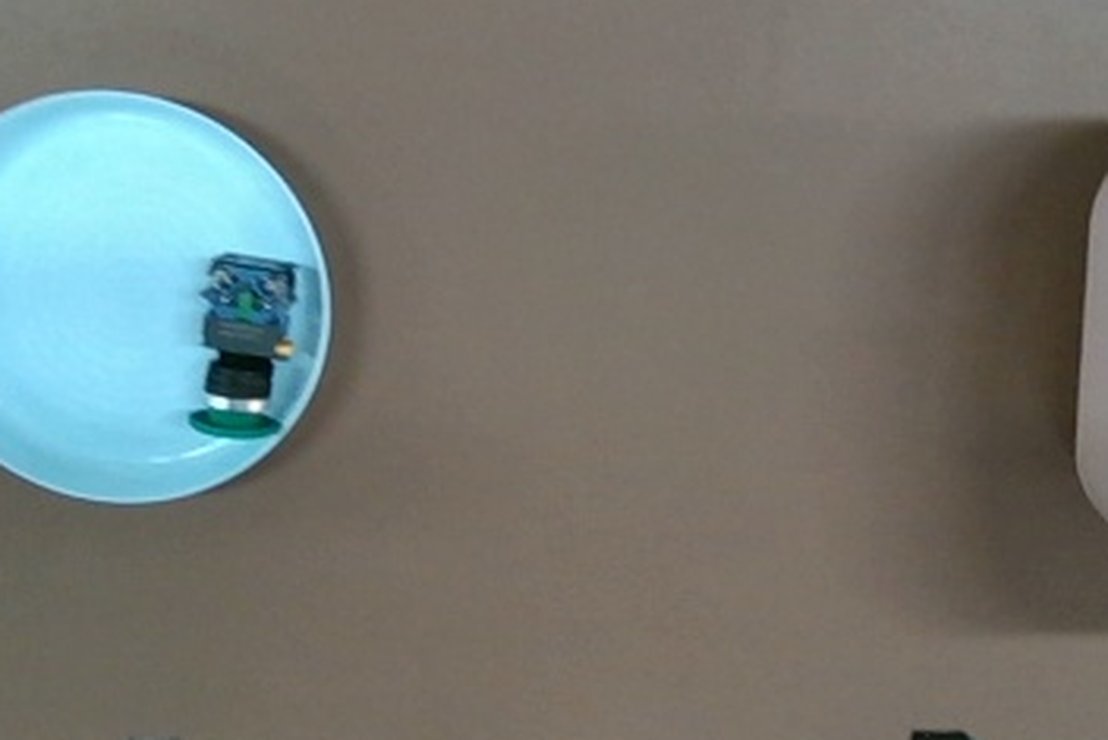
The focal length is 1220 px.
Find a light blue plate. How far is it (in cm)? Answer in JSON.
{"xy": [67, 234], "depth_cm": 53.8}
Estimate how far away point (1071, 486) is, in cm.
59.1
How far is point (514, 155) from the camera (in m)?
0.55
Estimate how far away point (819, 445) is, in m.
0.58
